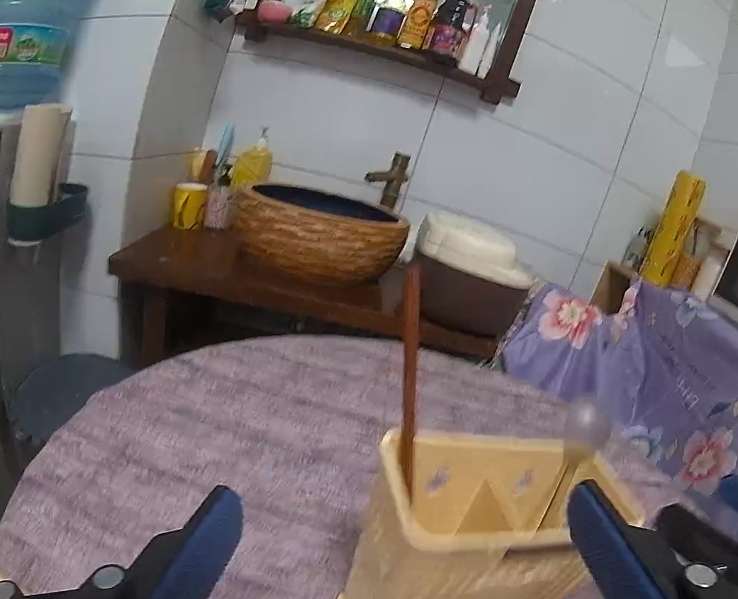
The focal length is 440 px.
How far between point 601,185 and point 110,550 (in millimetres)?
1425

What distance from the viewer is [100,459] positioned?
0.31 meters

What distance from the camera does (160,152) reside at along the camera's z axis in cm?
86.5

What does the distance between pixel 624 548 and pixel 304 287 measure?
77.7cm

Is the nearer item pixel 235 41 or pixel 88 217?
pixel 88 217

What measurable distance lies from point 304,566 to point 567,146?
4.164 ft

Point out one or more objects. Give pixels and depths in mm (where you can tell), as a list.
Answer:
- metal spoon (587,425): 230 mm
- brown chopstick (410,379)
- purple-clothed round table (233,451): 372 mm
- cream plastic utensil holder (461,570): 161 mm

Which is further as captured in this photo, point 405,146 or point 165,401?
point 405,146

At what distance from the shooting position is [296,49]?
3.410ft

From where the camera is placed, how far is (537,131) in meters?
1.14

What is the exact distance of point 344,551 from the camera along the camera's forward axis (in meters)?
0.30

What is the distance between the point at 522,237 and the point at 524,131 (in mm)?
324

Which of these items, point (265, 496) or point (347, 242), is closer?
point (265, 496)

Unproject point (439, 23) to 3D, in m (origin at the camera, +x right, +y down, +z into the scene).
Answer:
(0.157, -0.713, 0.935)

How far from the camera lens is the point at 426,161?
116.4cm

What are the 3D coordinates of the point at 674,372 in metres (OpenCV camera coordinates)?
(0.744, 0.154, 0.863)

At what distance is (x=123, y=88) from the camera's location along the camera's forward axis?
68.8cm

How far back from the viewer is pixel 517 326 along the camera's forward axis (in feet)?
2.85
